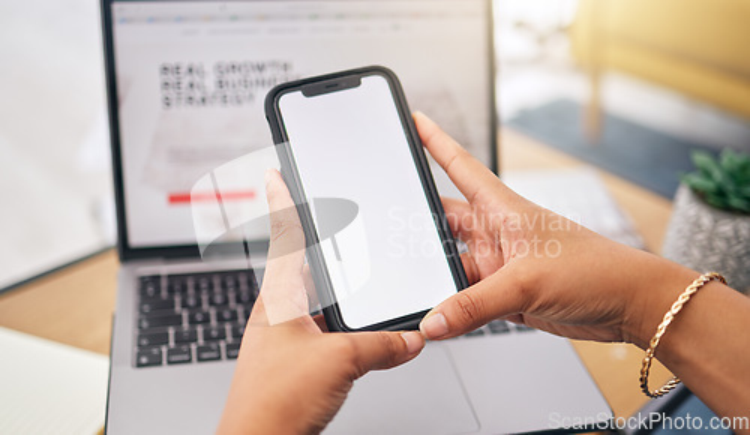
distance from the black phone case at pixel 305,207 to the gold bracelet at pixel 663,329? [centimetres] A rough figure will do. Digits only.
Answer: 19
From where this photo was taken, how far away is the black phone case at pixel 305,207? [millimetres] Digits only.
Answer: 483
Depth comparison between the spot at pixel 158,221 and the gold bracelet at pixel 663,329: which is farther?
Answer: spot at pixel 158,221
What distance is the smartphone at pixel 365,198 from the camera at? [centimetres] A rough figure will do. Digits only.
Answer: 50
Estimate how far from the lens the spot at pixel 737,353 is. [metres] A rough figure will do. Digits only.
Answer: 0.46
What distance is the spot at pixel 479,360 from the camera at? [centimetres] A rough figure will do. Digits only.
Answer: 55
